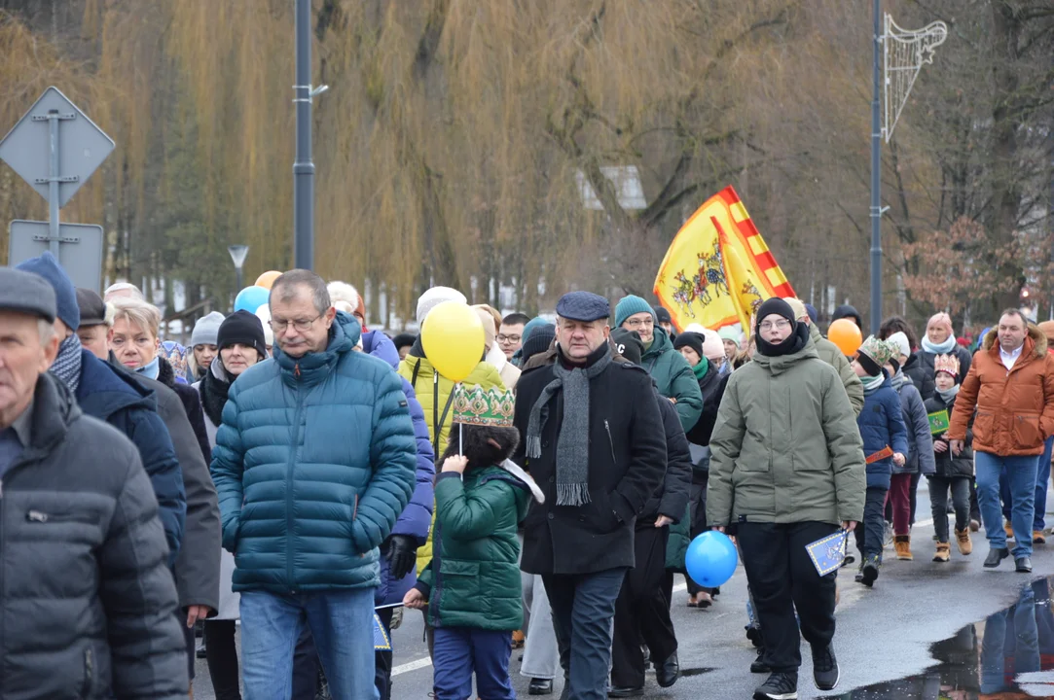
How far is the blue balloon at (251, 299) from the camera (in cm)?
1520.2
